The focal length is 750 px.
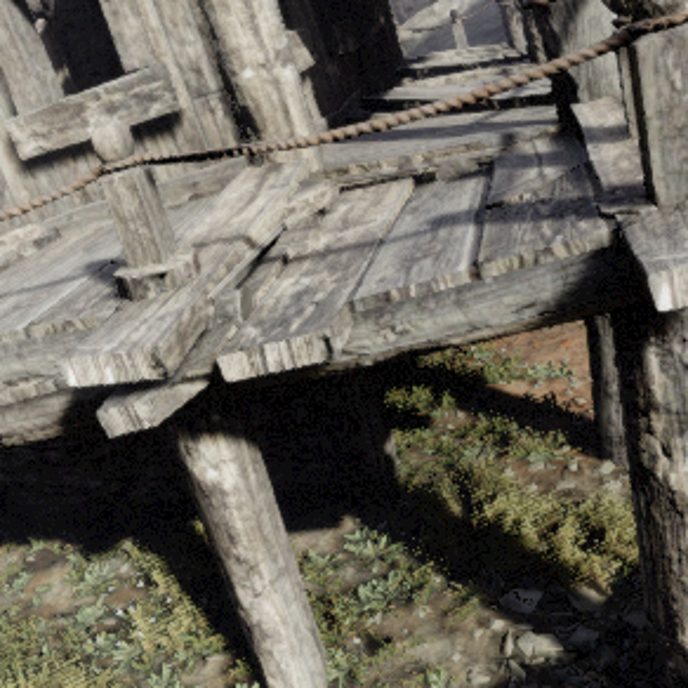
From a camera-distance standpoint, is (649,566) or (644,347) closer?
(644,347)

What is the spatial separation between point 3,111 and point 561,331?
5.64m

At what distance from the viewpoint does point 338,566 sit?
17.7 ft

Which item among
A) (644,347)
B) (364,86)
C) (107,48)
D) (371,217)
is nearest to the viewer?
(644,347)

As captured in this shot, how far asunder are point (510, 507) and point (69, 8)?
6529mm

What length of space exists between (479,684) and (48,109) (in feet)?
16.1

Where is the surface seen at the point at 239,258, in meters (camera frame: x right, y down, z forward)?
(-0.55, -0.42, 3.93)

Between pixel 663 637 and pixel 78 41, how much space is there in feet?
24.8

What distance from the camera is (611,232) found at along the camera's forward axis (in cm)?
306

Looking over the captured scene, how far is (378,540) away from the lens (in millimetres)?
5664

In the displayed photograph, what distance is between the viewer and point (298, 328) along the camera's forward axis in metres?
3.10

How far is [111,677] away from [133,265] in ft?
9.47

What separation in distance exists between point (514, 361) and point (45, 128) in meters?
4.82

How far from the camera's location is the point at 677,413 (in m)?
3.25

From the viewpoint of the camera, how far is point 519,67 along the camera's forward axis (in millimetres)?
9496

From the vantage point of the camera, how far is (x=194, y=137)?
565cm

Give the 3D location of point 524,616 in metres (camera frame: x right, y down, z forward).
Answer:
(1.11, 1.71, 4.67)

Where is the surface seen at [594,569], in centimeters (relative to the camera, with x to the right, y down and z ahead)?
(153, 142, 474)

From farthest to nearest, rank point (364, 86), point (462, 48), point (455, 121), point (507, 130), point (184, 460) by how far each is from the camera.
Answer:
1. point (462, 48)
2. point (364, 86)
3. point (455, 121)
4. point (507, 130)
5. point (184, 460)

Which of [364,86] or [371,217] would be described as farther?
[364,86]

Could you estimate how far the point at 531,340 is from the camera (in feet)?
26.9

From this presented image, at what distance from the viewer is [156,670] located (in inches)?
193

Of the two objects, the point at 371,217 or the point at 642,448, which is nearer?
the point at 642,448
